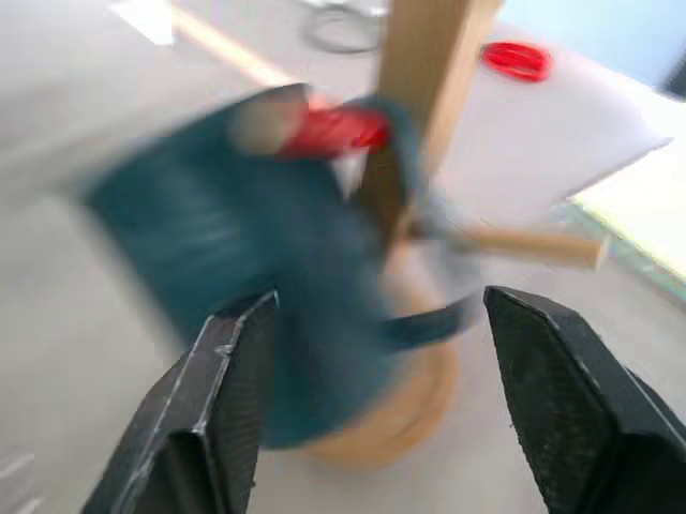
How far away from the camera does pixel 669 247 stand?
31.5 cm

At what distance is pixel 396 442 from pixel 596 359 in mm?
156

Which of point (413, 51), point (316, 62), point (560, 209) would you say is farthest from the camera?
point (316, 62)

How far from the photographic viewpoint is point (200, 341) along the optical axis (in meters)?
0.072

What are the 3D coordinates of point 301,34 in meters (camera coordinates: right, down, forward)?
(-0.040, -0.251, 0.473)

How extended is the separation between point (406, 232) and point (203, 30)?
0.430 meters

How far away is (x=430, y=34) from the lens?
9.9cm

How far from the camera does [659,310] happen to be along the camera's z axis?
11.59 inches

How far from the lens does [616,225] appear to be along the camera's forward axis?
0.333 m

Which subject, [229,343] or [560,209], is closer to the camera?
[229,343]

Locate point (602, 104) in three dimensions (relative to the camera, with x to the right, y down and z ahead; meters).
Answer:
(0.295, -0.169, 0.464)

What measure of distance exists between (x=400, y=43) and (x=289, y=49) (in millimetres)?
393

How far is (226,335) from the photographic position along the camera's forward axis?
73 mm

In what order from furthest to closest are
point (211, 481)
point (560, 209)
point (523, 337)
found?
point (560, 209) > point (523, 337) > point (211, 481)

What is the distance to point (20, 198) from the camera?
28.6 cm

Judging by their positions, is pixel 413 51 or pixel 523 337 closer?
pixel 523 337

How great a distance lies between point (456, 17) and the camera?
0.308 feet

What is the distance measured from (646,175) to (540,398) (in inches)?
15.60

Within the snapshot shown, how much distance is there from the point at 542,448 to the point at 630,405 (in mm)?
20

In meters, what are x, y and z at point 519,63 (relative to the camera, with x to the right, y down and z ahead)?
(0.212, -0.225, 0.488)

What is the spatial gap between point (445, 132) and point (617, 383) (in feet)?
0.279

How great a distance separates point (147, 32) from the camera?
44.6 centimetres

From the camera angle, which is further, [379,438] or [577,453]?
[379,438]
